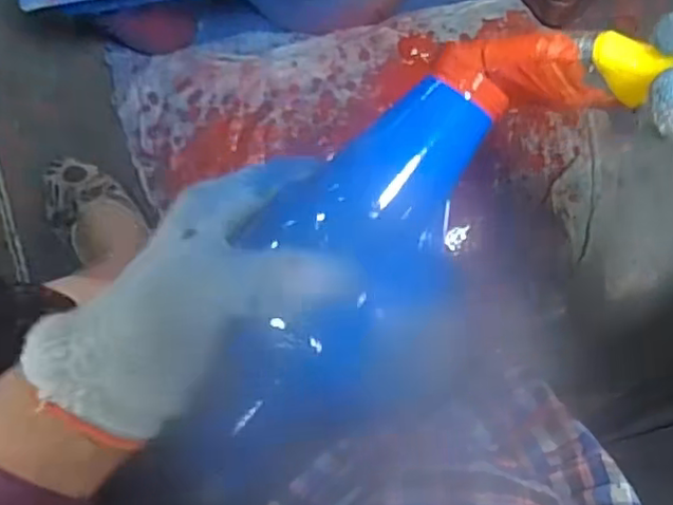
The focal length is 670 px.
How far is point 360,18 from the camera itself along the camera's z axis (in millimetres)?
699

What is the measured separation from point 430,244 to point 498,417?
0.188 m

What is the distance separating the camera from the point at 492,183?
68.1 cm

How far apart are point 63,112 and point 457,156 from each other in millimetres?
603

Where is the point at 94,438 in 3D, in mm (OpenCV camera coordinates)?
(-88, 73, 292)

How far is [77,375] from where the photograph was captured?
0.274 meters

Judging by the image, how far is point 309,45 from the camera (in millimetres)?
730

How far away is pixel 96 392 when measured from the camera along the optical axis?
27.9 centimetres

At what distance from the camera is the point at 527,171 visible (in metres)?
0.680

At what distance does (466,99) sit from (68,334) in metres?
0.178

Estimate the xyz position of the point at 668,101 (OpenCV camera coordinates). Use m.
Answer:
(0.111, -0.051, 0.206)

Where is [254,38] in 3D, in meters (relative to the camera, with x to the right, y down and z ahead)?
(-0.072, -0.219, 0.747)

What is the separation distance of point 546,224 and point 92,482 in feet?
1.634

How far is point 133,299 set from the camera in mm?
266

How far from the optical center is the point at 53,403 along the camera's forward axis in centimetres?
27.4

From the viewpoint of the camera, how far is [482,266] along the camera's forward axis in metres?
0.693
